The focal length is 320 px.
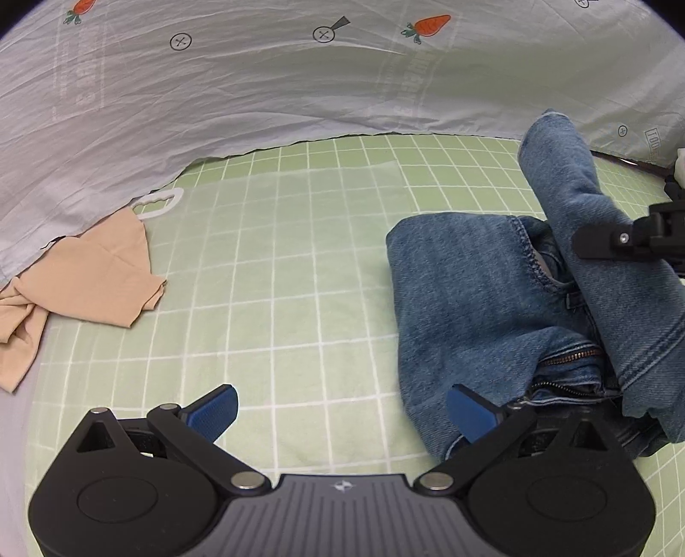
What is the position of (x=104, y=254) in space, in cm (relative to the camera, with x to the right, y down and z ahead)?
(-27.9, -6.6, 29.2)

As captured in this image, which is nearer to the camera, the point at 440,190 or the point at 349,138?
the point at 440,190

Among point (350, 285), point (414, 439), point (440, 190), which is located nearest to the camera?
point (414, 439)

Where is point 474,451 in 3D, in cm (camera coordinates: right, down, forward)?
(3.2, 3.4, 6.9)

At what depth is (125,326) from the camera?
0.251 meters

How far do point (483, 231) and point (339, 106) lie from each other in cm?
32.0

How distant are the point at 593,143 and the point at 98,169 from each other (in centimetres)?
84.4

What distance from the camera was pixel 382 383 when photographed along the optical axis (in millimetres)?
227

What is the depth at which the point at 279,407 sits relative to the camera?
0.719 ft

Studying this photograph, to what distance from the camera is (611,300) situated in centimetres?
13.7

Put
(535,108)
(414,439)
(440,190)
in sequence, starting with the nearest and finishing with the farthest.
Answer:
(414,439) < (440,190) < (535,108)

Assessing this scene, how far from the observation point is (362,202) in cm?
33.0

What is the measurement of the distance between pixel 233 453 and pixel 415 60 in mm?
501

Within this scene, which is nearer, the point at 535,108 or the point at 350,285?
the point at 350,285

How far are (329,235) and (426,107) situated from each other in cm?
29.4

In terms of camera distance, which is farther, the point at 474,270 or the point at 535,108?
the point at 535,108

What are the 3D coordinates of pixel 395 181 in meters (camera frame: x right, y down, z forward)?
(0.059, -0.150, 0.346)

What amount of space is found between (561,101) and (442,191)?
13.68 inches

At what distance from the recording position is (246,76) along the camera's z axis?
33.1cm

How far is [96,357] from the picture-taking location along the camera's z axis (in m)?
0.235

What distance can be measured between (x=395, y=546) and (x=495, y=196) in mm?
390

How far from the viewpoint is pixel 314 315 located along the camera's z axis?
25.9cm

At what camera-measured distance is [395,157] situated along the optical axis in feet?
1.250
